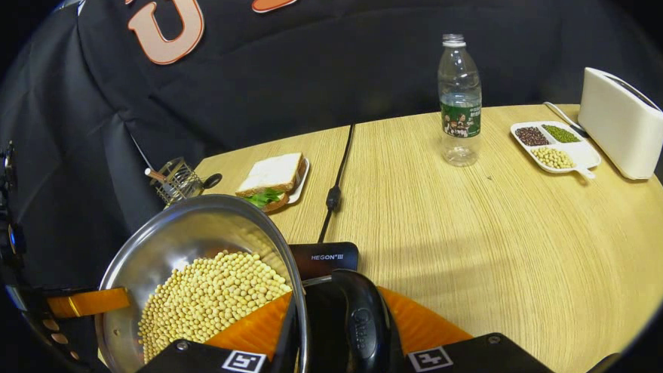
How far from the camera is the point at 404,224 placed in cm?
29.1

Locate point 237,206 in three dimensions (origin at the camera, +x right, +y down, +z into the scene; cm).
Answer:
(-7.0, 1.7, 17.2)

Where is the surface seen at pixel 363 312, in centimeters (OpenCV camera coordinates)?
(1.4, 6.2, 9.2)

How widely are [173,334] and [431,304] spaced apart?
25.2 centimetres

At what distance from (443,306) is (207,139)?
0.74 meters

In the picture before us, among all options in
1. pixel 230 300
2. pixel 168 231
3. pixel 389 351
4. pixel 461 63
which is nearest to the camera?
pixel 389 351

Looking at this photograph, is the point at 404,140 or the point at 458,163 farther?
the point at 404,140

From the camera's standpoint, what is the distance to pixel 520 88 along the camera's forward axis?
0.44 metres

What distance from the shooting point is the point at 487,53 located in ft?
1.29

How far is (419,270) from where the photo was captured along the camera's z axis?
0.23m

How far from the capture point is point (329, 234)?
31.1cm

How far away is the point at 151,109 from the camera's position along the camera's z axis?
57.7cm

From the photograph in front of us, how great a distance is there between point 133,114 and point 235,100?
379mm

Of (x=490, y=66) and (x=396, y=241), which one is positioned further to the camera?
(x=490, y=66)

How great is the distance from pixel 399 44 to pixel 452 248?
0.46 m

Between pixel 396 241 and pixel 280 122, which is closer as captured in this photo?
pixel 396 241

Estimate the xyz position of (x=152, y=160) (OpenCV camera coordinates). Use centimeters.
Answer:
(-58.1, -9.7, 62.9)

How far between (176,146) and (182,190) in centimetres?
38.6

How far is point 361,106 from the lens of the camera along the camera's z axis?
54.6cm

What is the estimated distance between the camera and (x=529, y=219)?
0.23 m

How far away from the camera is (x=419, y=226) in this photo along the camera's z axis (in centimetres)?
28.2

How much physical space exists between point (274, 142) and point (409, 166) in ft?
1.19

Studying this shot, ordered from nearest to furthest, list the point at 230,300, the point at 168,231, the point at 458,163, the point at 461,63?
the point at 230,300 → the point at 168,231 → the point at 461,63 → the point at 458,163
